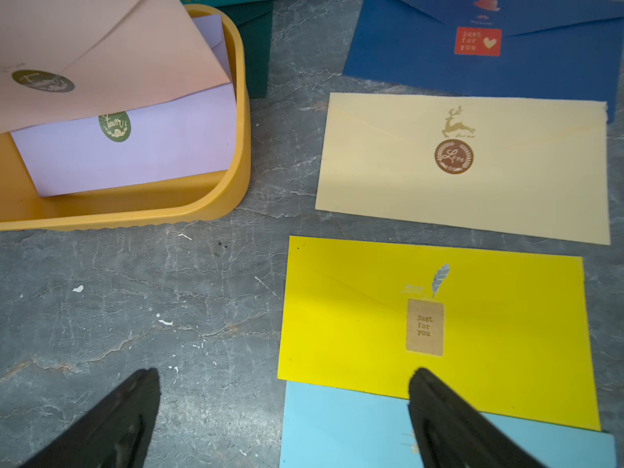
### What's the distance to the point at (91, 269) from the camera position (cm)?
23.4

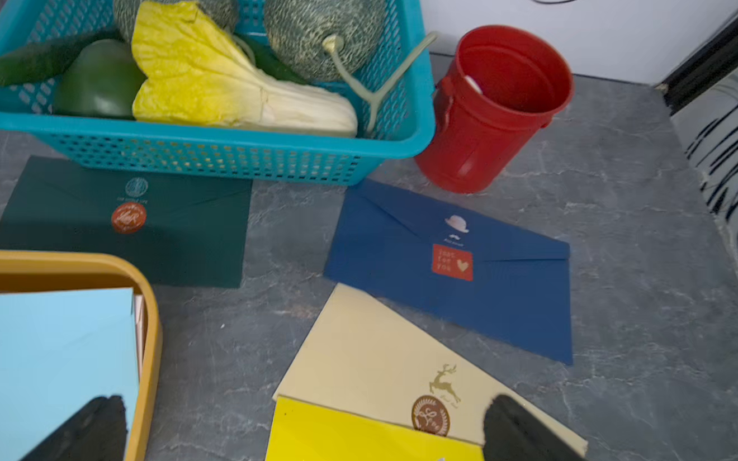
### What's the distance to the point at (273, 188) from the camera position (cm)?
36.2

